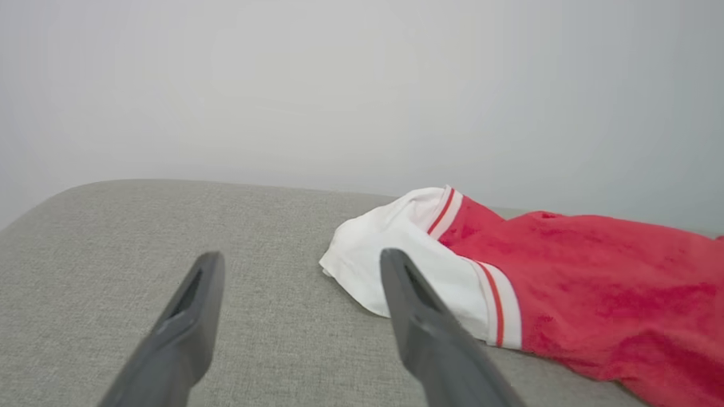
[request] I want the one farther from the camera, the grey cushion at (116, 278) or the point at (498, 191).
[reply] point at (498, 191)
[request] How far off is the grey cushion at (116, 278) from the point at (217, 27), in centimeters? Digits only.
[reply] 34
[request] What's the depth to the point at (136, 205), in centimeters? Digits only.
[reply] 38
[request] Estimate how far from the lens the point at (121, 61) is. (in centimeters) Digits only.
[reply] 48
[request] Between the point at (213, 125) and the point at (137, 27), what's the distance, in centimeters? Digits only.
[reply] 15
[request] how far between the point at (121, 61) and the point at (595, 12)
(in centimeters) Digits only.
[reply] 60
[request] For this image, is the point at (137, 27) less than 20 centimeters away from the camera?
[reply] no
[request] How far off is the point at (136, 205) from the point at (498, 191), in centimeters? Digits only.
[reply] 48
